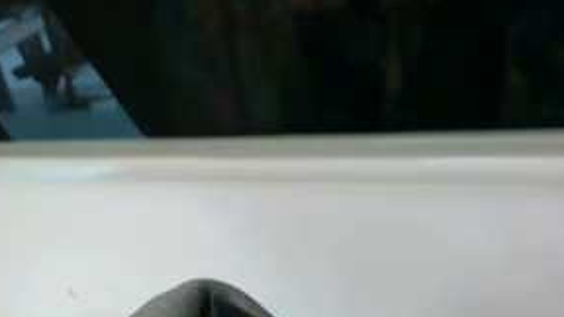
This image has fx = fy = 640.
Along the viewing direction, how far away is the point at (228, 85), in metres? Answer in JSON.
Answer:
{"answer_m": 0.66}
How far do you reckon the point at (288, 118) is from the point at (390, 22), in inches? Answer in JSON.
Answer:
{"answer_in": 6}
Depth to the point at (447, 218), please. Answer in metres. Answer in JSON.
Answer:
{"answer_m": 0.60}
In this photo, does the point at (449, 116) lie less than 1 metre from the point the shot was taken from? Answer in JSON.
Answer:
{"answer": true}
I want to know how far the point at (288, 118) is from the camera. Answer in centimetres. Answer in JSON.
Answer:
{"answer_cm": 65}
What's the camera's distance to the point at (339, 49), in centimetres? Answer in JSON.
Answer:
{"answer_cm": 60}
